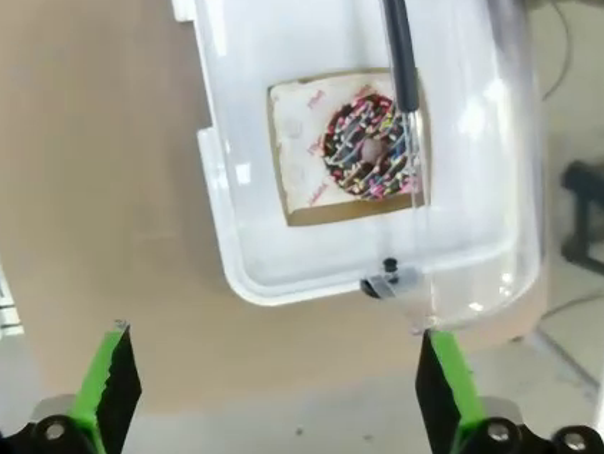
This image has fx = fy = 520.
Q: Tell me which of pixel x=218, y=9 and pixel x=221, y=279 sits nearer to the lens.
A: Pixel x=218, y=9.
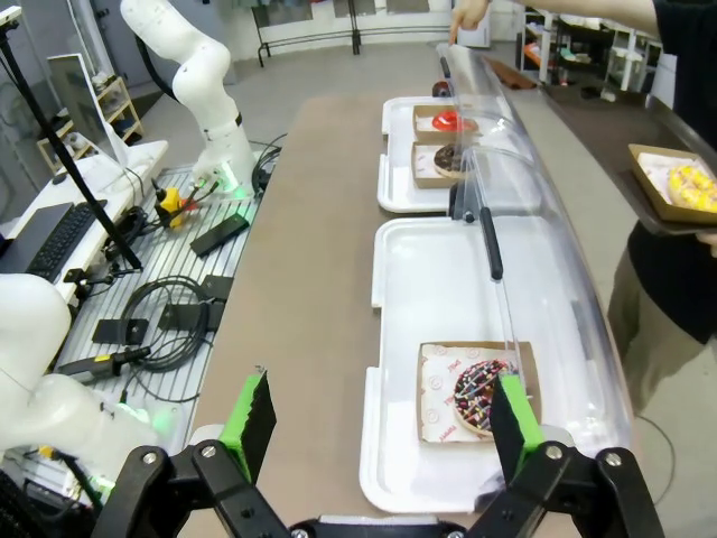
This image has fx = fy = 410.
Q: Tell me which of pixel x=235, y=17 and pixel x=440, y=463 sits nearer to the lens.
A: Pixel x=440, y=463.
